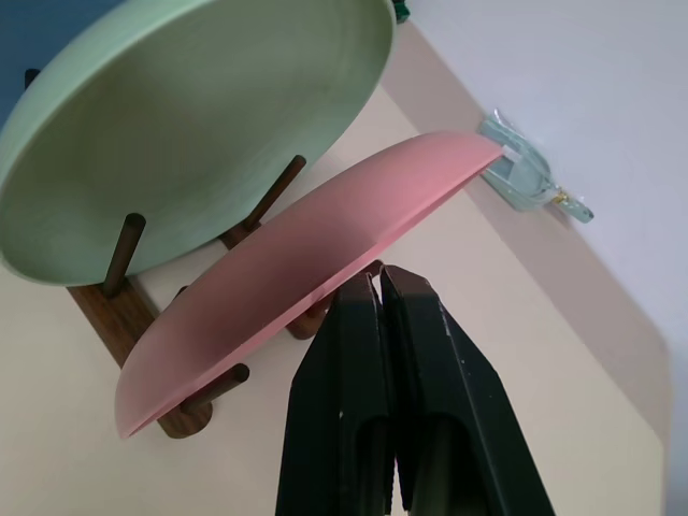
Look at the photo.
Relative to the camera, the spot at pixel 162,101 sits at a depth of 17.7 cm.
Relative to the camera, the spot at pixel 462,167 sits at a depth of 11.8 cm.
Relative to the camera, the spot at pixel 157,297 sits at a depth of 25.5 cm.
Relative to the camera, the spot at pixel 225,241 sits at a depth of 27.9 cm.
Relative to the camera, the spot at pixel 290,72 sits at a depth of 20.7 cm.
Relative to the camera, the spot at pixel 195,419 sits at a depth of 22.6 cm.
